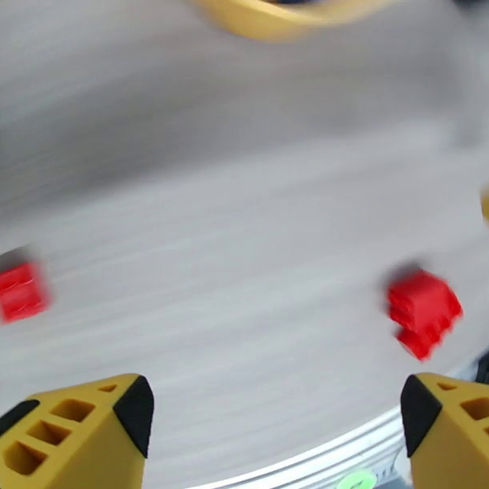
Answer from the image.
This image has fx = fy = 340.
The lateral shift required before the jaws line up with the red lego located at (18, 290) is 0.155 m left.
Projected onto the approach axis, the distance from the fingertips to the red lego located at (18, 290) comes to 0.071 m.
